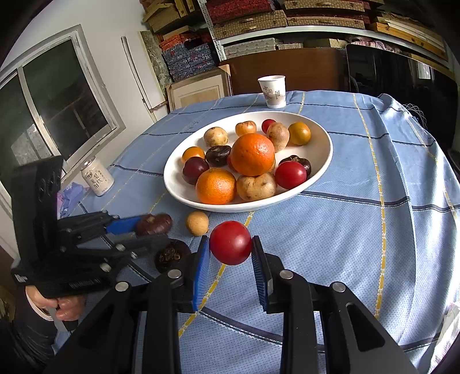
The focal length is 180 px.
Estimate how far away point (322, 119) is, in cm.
32.7
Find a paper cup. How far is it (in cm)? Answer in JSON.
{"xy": [272, 91], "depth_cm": 39.0}
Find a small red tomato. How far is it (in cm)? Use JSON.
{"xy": [231, 242], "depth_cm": 11.6}
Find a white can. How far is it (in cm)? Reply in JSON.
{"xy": [97, 177], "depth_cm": 33.6}
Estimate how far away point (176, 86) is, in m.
1.335
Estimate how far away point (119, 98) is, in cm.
108.1
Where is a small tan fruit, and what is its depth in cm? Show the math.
Position in the image: (197, 223)
Edges: (191, 212), (205, 233)
Size in the image = √((205 - 191)² + (233 - 212)²) = 25 px
Actual size ≈ 2.9 cm
Depth = focal length · actual size / size in the image = 180 · 2.9 / 25 = 20.9 cm
